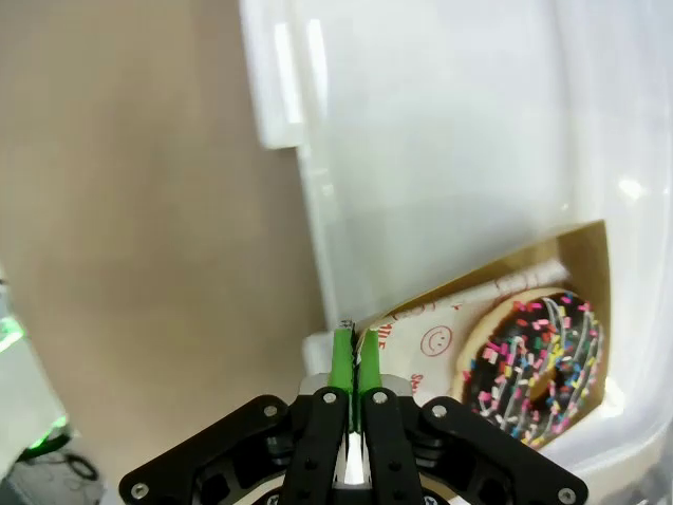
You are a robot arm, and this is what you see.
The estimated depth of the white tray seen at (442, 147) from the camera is 19 cm.
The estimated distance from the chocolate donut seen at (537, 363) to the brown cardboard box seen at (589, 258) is 6 cm.
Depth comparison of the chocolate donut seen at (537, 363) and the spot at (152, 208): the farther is the spot at (152, 208).
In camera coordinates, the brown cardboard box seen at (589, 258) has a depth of 17 cm.
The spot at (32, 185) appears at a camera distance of 20 cm.
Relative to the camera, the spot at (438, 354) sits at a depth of 16 cm.
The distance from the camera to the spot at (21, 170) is 19 cm.
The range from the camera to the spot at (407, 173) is 19 cm.
